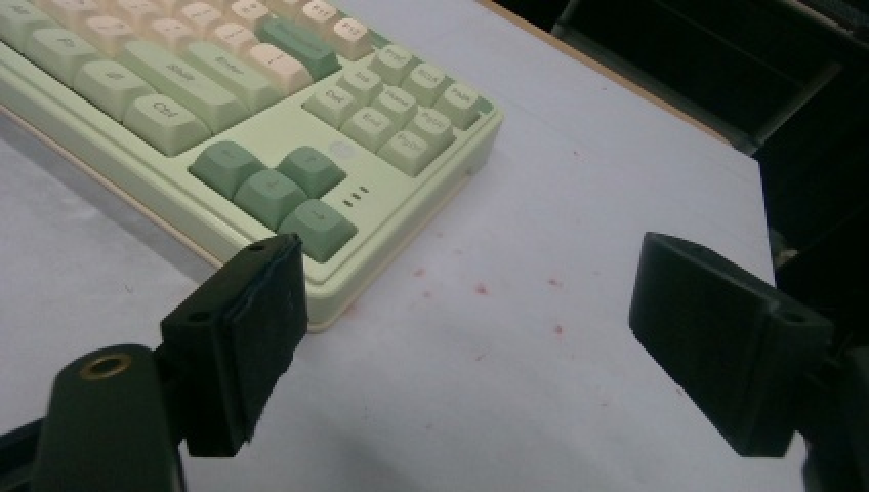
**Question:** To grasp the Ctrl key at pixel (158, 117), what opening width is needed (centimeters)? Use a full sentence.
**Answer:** For the Ctrl key at pixel (158, 117), the width is 1.7 cm.

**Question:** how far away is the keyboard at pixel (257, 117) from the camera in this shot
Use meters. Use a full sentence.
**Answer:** The keyboard at pixel (257, 117) has a depth from the camera of 0.173 m.

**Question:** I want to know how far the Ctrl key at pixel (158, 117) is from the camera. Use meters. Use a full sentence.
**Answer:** In camera coordinates, the Ctrl key at pixel (158, 117) has a depth of 0.149 m.

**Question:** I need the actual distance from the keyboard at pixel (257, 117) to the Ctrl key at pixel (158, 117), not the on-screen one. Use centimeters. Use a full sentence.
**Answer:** The Euclidean distance from the keyboard at pixel (257, 117) to the Ctrl key at pixel (158, 117) measures 3.4 cm.

